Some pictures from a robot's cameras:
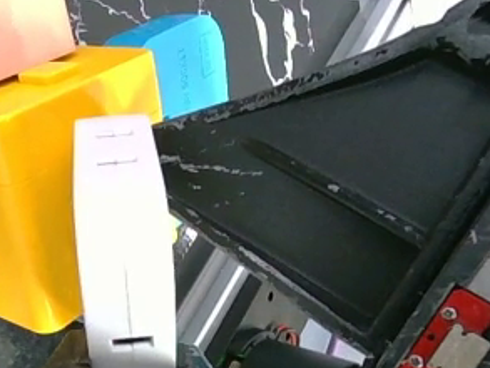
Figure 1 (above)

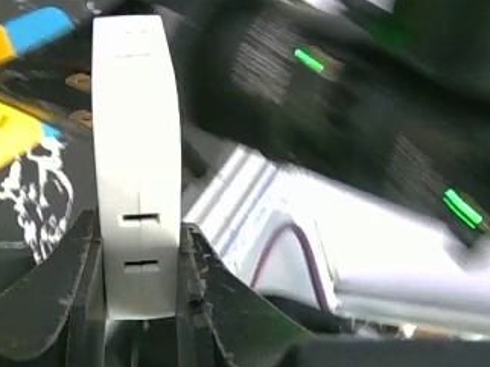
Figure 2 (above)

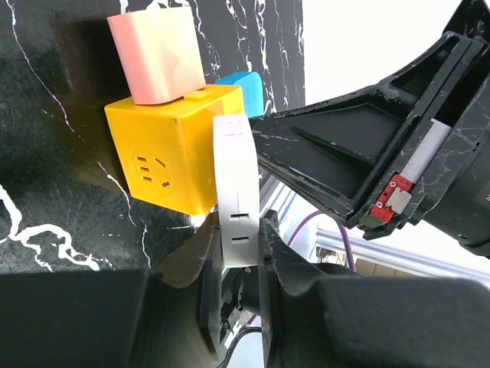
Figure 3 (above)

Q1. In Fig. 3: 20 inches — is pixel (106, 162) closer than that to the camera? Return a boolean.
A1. True

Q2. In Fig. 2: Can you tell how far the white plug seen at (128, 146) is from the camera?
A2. Approximately 4.5 inches.

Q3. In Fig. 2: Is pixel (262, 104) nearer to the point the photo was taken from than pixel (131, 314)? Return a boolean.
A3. False

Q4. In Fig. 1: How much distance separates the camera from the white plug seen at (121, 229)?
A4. The depth is 4.5 inches.

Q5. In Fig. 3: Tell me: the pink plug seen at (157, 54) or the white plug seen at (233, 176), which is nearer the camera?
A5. The white plug is closer.

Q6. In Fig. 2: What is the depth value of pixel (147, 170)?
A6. It's roughly 4.7 inches from the lens.

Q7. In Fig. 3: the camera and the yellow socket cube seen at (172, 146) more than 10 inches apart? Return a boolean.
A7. False

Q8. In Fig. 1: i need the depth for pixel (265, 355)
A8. That's 13.0 inches.

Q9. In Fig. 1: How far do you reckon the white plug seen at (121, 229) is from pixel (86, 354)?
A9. Straight line: 1.1 inches.

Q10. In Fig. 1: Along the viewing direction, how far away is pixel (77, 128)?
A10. 5.4 inches from the camera.

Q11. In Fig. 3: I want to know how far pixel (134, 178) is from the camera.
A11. 6.9 inches.

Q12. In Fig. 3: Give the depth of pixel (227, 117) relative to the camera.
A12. Somewhere near 5.6 inches.

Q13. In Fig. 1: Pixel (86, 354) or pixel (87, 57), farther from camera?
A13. My answer is pixel (87, 57).

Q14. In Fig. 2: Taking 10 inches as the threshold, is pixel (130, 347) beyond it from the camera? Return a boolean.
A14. True

